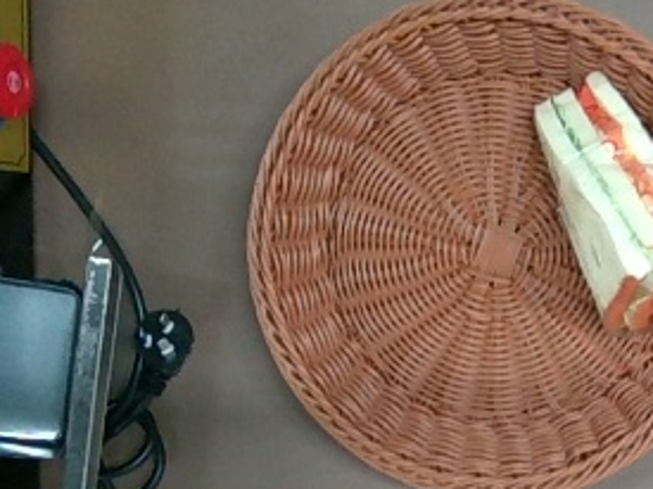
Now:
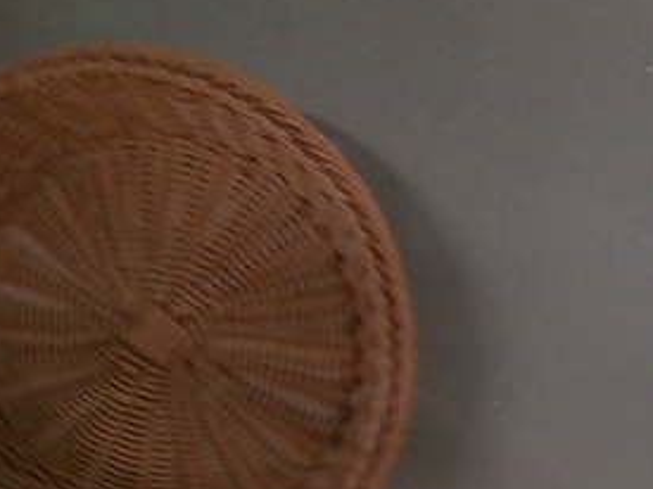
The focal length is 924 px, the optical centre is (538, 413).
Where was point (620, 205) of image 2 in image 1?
out of view
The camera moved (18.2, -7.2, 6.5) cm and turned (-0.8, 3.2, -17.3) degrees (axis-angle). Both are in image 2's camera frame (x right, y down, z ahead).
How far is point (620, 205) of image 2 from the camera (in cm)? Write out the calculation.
Same point in image 1: out of view, so can't triangulate
Depth by eye ≈ 49.2 cm
